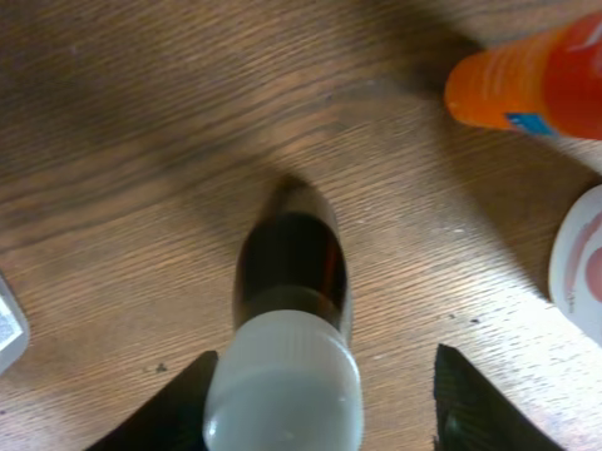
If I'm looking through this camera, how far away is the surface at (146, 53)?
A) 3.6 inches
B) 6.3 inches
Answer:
B
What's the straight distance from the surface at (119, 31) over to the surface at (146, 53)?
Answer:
0.5 inches
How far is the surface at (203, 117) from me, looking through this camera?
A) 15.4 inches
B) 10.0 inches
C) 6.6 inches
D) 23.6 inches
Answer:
C
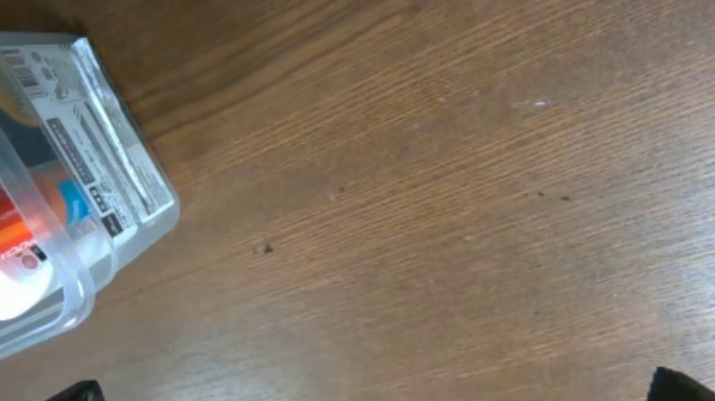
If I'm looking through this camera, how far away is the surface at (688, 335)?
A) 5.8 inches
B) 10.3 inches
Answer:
B
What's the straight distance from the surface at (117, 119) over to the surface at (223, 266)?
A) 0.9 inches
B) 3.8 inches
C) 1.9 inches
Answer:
B
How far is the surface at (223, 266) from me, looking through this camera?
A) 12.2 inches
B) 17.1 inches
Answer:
A
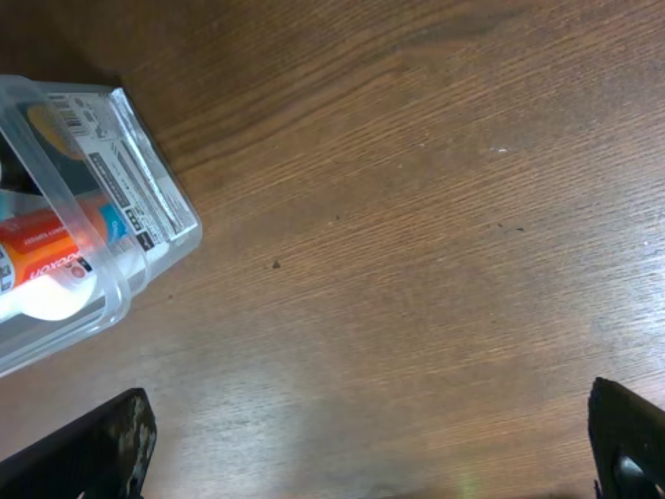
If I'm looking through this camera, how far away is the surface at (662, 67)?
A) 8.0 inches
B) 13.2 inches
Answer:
A
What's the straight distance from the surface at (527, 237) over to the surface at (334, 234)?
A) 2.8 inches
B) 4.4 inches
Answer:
B
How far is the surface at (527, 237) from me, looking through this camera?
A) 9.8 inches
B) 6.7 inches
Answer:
A
